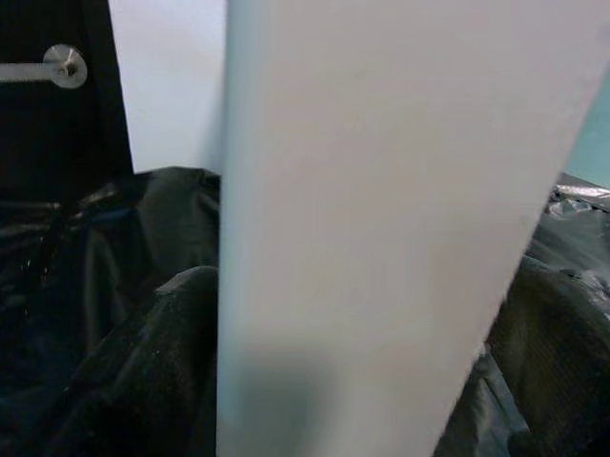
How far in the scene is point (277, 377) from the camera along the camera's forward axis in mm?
70

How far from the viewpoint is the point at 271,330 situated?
0.217 feet

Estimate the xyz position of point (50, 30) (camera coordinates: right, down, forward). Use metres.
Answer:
(-0.337, -0.254, 0.496)

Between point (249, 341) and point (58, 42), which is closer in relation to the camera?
point (249, 341)

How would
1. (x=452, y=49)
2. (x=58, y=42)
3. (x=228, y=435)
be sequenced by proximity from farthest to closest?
(x=58, y=42), (x=228, y=435), (x=452, y=49)

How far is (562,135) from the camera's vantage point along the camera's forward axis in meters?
0.059

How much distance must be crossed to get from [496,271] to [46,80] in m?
0.635

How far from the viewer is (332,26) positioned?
0.052m

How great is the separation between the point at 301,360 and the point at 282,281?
0.054 feet

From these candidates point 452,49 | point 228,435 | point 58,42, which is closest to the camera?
point 452,49

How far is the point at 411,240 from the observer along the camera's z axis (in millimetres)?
63

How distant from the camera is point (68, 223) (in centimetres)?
38.8

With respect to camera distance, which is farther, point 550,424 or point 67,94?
point 67,94

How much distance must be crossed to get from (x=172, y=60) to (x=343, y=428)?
539 millimetres

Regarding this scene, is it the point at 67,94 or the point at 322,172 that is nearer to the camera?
the point at 322,172

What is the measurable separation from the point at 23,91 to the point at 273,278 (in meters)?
0.633

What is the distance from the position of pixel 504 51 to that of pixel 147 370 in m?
0.072

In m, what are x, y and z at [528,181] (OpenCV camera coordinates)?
(0.034, -0.007, 0.061)

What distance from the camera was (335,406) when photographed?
0.074 metres

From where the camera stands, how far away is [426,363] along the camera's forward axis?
2.92 inches

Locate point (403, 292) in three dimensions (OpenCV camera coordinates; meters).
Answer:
(0.016, 0.011, 0.066)

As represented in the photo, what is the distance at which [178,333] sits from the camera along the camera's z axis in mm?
70
